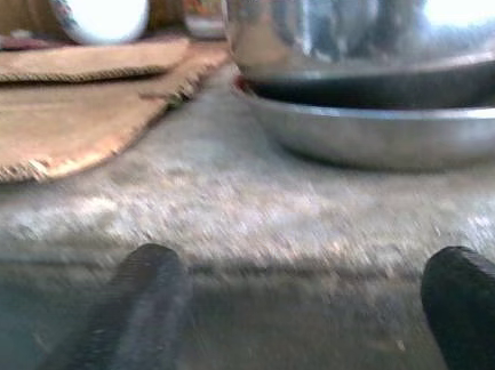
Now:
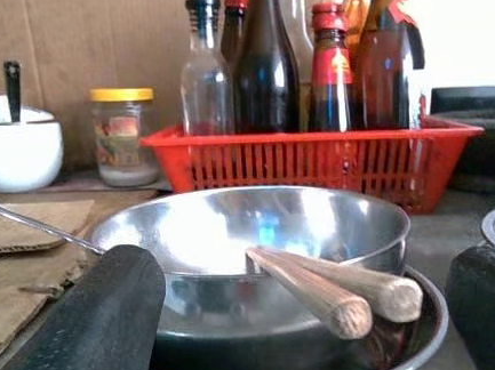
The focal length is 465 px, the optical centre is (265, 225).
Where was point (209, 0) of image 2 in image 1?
out of view
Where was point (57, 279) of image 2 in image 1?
[173, 89]
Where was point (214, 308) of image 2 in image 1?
[365, 45]
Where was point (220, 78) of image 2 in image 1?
out of view
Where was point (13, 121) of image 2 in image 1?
out of view
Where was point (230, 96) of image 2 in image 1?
out of view
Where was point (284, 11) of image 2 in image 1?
out of view
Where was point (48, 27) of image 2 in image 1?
out of view
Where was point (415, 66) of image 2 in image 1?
out of view
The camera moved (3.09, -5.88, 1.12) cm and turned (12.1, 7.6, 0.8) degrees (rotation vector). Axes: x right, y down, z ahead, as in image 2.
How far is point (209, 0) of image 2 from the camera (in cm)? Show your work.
In image 1: out of view, so can't triangulate
Depth ≈ 42.4 cm
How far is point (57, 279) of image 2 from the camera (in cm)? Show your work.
In image 1: (173, 89)
Lens distortion: small
Corrected for the turn = (173, 89) rotated by (-12.1, -7.6, -0.8) degrees = (110, 190)
Disparity in y = 190 − 279 = -89 px
Pixels from centre = 190 − 225 = -35 px
Depth = (focal length × move down − pixels from centre × move ahead) ÷ disparity = (465 × (-5.88) − (-35) × 1.12) ÷ (-89) = (-2734.2 − (-39.2)) ÷ (-89) = -2695 ÷ (-89) = 30.3 cm
